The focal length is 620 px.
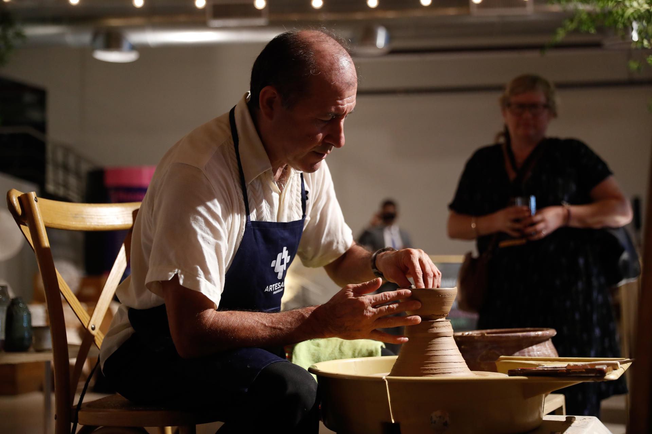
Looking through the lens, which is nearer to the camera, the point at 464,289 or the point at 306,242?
the point at 306,242

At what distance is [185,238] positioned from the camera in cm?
137

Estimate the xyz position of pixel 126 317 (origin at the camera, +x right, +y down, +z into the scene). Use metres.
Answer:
(-0.51, 0.26, 1.58)

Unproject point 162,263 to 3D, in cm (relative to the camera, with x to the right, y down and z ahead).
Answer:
(-36, 10, 134)

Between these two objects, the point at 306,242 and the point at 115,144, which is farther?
the point at 115,144

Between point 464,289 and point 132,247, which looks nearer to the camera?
point 132,247

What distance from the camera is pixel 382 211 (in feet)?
27.6

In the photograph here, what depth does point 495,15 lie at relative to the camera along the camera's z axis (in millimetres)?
6457

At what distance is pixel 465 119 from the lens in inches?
379

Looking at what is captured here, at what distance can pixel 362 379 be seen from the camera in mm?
1261

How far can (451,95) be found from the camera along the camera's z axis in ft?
31.7

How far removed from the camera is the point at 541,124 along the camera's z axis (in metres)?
2.62

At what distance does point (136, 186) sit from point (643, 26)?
719cm

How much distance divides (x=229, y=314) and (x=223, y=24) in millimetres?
5030

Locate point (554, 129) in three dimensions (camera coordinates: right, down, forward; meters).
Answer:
(3.43, -1.32, 9.31)

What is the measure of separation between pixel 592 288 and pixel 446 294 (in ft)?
4.38

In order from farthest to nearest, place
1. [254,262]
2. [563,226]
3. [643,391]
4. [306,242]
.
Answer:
[563,226]
[306,242]
[254,262]
[643,391]

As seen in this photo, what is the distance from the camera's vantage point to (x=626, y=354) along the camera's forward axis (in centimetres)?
384

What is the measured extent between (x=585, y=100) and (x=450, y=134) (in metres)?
2.06

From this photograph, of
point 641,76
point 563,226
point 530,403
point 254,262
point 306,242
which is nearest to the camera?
point 530,403

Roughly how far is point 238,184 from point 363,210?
8.19m

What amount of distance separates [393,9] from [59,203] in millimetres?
5404

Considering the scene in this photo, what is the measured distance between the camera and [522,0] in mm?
5559
